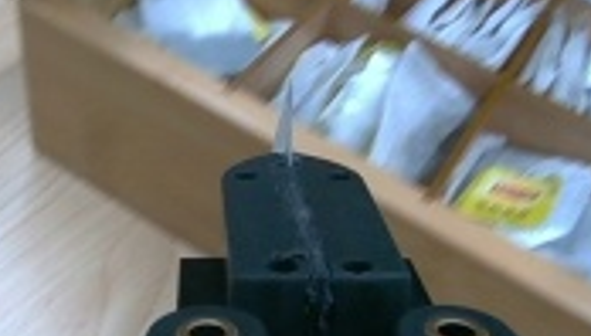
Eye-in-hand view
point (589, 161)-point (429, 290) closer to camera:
Point (429, 290).
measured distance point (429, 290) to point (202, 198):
8.4 centimeters.
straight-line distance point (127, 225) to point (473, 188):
12.8 centimeters.
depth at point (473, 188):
24.9 centimeters.
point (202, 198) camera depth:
25.7 centimeters.
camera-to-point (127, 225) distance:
28.0 centimeters.
